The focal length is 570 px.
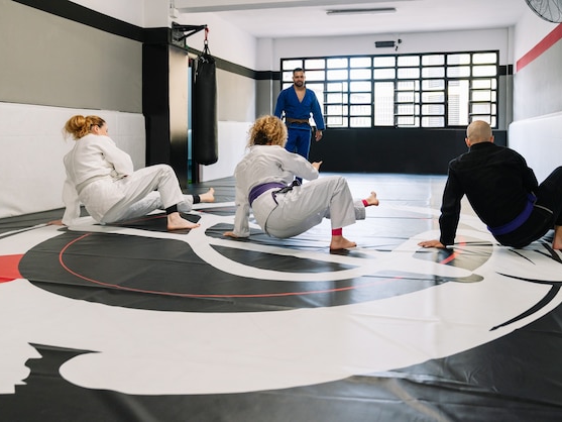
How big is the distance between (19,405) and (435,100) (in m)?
11.8

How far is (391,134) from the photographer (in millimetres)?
12547

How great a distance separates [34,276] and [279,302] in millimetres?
1388

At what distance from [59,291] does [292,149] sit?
481 centimetres

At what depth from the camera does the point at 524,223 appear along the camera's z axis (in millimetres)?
3446

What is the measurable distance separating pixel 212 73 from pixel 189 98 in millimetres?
2526

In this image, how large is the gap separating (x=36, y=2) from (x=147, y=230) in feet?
9.34

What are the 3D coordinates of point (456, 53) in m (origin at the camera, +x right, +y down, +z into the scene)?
(3.74, -3.37, 12.02)

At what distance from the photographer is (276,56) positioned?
13.0 metres

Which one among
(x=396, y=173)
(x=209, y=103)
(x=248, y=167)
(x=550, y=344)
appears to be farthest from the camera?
(x=396, y=173)

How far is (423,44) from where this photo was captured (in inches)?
478

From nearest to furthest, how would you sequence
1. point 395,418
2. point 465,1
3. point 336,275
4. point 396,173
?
point 395,418 → point 336,275 → point 465,1 → point 396,173

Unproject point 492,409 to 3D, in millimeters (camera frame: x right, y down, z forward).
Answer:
(573, 536, 1524)

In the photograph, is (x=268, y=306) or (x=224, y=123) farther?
(x=224, y=123)

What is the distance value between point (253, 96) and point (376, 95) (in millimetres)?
2757

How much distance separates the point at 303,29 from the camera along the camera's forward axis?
1190 cm

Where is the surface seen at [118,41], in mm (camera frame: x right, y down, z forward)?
(-2046, -2129, 7142)

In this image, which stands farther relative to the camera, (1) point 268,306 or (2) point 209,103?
(2) point 209,103

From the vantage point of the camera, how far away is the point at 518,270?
10.2ft

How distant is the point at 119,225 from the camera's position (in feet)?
15.4

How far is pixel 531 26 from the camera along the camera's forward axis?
31.1ft

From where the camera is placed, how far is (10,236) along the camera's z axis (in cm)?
419

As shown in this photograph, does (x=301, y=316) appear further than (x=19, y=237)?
No
